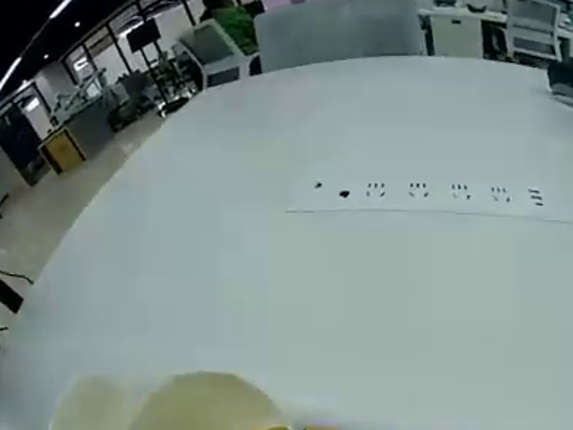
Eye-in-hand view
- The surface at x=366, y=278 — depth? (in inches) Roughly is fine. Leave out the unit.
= 9
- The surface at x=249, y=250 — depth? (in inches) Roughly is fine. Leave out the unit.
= 11
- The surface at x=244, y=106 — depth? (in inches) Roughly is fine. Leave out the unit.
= 25
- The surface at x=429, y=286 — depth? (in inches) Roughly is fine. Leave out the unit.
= 8
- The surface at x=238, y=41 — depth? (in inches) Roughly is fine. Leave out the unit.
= 66
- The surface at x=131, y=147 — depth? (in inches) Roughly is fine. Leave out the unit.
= 131
